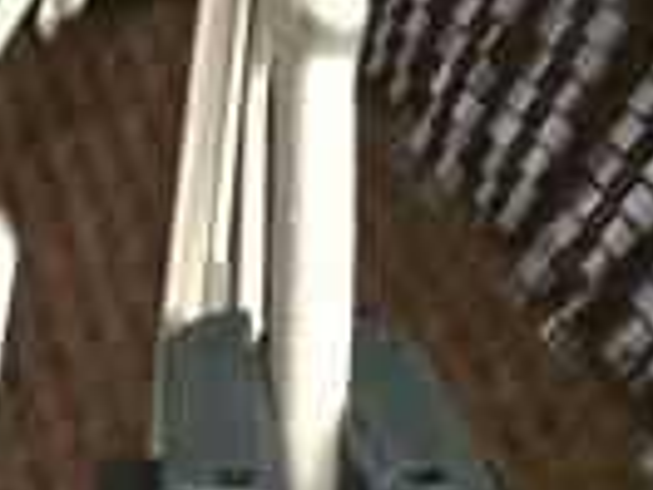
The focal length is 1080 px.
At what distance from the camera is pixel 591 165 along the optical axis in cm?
25.8

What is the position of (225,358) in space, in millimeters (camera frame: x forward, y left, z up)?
(104, 10, -11)

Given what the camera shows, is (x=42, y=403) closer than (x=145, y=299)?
Yes

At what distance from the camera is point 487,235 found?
0.30 m

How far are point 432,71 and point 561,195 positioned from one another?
53 mm

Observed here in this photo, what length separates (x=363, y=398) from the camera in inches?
3.66

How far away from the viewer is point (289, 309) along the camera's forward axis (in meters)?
0.09

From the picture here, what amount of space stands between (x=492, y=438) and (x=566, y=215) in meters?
0.06

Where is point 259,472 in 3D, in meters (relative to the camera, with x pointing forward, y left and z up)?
(0.081, 0.005, -0.017)

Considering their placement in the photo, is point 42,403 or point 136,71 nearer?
point 42,403

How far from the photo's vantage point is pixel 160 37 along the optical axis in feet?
1.07

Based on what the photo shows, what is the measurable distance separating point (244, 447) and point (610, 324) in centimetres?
20.1

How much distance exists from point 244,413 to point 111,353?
177mm

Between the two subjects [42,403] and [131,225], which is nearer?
[42,403]

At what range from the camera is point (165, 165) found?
298 mm

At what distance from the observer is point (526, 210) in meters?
0.28

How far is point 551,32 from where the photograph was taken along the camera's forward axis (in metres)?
0.25
